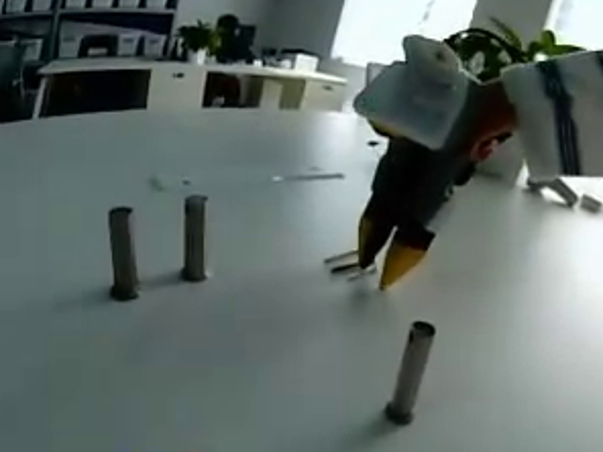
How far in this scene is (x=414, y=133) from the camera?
0.286m

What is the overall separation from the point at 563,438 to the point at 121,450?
0.261 m

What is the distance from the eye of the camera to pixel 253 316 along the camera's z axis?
31.0 cm

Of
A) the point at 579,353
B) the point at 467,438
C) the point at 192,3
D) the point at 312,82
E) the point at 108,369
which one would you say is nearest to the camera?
the point at 467,438

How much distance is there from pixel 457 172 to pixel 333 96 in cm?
311.3

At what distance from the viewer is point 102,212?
44.6 centimetres

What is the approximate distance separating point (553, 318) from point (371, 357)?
198 millimetres

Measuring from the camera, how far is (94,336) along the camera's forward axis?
266 mm

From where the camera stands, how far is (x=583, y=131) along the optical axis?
0.838ft

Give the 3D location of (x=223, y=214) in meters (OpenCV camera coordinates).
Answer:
(-0.088, -0.013, 0.476)

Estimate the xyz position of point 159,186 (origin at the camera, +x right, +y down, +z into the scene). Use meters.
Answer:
(-0.183, -0.052, 0.533)

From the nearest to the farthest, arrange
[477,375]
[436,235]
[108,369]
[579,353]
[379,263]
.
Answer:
[108,369] → [477,375] → [579,353] → [379,263] → [436,235]

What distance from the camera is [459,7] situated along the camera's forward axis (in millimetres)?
2935

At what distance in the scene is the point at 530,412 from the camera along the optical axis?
23.3cm

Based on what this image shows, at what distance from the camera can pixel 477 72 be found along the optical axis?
0.872m

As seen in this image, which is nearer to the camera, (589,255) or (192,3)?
(589,255)

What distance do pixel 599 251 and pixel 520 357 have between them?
39.4 centimetres

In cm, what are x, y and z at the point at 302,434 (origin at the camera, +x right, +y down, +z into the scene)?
(-0.5, 10.9, 21.4)

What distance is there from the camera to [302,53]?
149.66 inches

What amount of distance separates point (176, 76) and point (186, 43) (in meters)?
0.524

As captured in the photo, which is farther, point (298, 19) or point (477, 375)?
point (298, 19)

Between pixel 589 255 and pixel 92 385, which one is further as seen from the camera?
pixel 589 255

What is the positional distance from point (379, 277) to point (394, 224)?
1.87 inches
